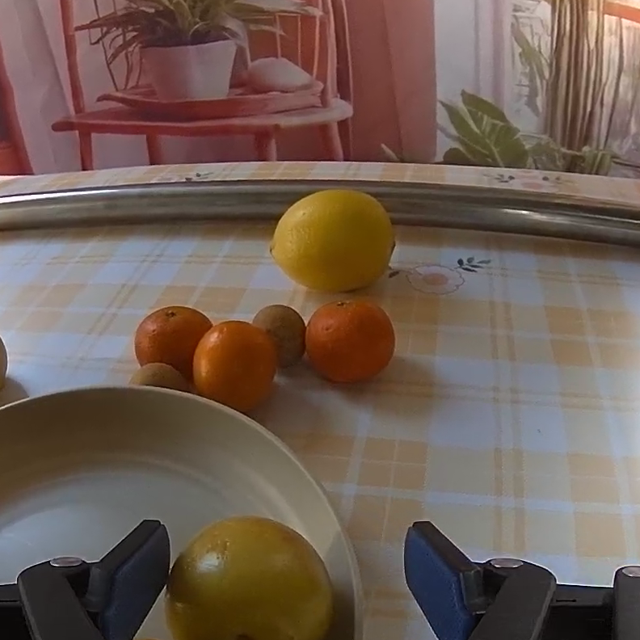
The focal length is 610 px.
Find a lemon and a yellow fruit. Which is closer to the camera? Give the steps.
Lemon: at (335, 242), depth ≈ 28.8 cm
Yellow fruit: at (250, 591), depth ≈ 12.8 cm
Depths: 12.8 < 28.8
Closer to the camera: yellow fruit
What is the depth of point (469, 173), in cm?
43.8
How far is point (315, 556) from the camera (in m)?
0.139
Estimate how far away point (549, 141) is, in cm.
65.2
